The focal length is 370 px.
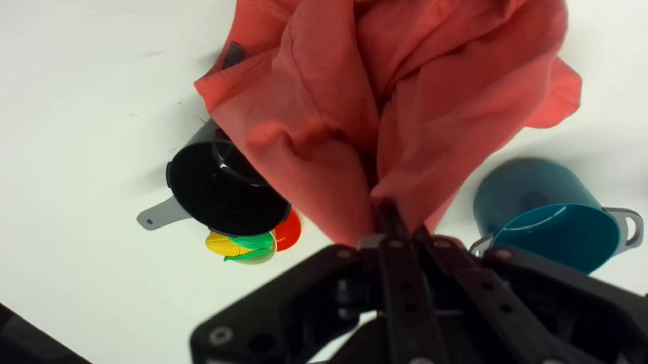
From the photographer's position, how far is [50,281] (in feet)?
1.95

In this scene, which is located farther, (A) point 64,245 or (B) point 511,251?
(A) point 64,245

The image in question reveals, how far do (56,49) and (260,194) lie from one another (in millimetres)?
240

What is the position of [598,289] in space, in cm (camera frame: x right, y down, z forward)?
(7.5, 2.9, 10.2)

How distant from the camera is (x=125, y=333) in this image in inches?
26.64

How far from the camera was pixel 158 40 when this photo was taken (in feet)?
1.13

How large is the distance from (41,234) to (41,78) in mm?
260

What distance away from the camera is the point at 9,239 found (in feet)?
1.77

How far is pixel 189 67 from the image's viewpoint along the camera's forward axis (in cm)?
35.9

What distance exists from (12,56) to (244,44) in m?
0.24

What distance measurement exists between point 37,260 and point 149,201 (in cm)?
25.2

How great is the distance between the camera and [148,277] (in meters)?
0.57

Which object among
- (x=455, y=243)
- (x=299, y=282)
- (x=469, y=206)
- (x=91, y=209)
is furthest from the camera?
(x=91, y=209)

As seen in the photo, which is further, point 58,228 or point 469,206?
point 58,228

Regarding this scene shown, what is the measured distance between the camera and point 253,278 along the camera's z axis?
0.55 metres

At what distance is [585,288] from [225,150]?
0.35 m

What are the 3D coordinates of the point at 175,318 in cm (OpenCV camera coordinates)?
(-25.5, 23.0, 63.2)

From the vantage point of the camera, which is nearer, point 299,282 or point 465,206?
point 299,282

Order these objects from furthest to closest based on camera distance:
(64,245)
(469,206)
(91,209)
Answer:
(64,245) → (91,209) → (469,206)

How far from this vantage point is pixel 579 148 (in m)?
0.37

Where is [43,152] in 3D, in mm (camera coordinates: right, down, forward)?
(-332, -36, 437)

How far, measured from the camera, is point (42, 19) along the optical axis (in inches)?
13.45

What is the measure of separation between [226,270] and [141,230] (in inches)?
5.03
